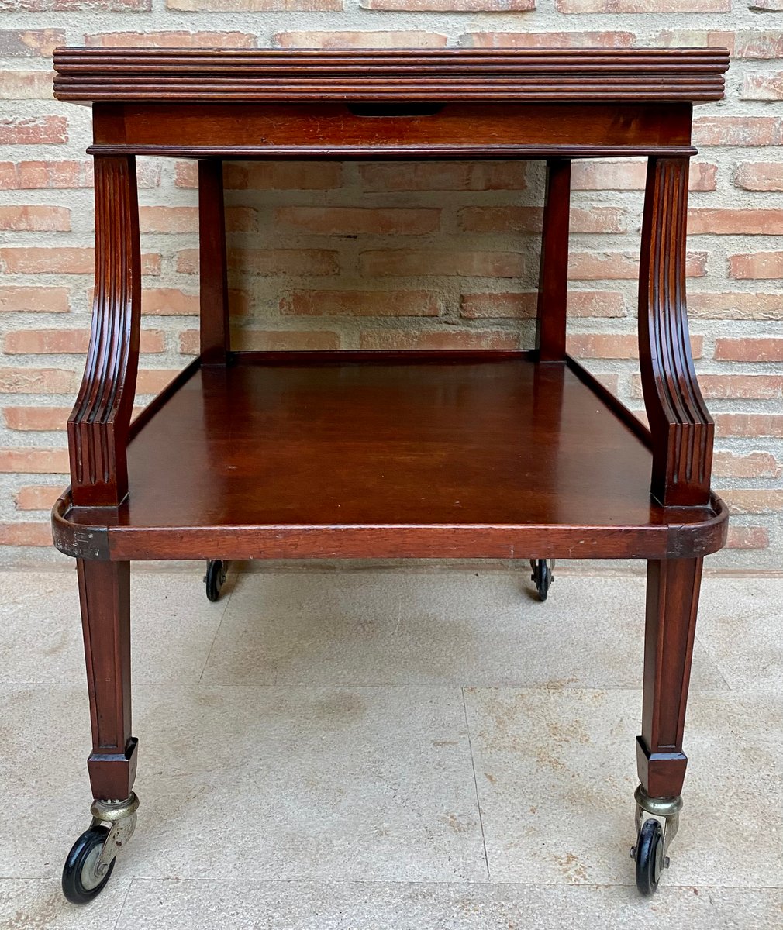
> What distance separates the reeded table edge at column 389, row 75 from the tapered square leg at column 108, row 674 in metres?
Roughly 0.48 m in a straight line.
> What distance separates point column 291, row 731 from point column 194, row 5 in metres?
Roughly 0.73 m in a straight line.
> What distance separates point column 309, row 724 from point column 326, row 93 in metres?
Roughly 0.60 m in a straight line.
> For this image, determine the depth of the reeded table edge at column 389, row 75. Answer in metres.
The depth is 1.02 m.
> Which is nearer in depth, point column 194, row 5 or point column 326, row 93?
Point column 326, row 93, it seems.
